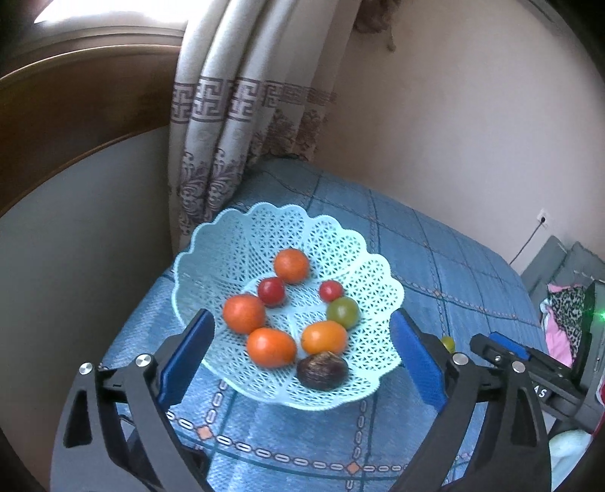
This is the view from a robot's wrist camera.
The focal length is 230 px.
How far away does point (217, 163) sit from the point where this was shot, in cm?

24.9

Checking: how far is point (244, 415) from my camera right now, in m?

0.149

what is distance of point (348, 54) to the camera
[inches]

31.0

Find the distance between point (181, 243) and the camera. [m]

0.306

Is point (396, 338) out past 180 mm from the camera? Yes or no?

no

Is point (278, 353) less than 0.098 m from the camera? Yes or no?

no

